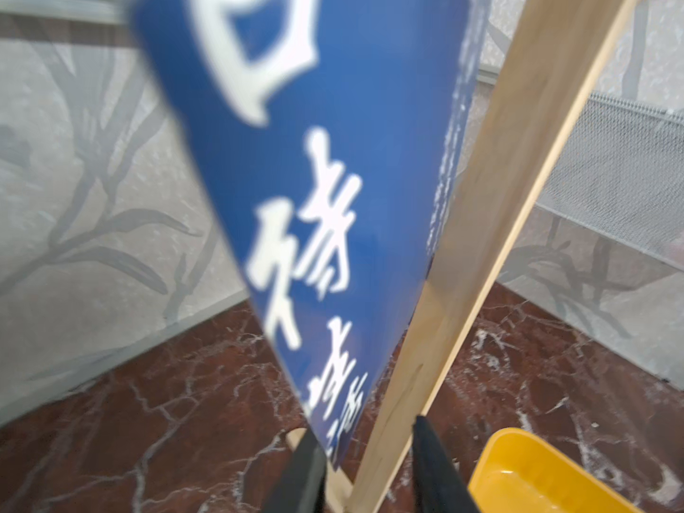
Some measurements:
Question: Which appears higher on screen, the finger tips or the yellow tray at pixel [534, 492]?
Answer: the finger tips

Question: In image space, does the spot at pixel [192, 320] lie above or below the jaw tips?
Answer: above

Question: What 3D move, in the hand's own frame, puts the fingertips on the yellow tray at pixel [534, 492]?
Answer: 19.8 cm right, 32.8 cm down, 15.6 cm forward

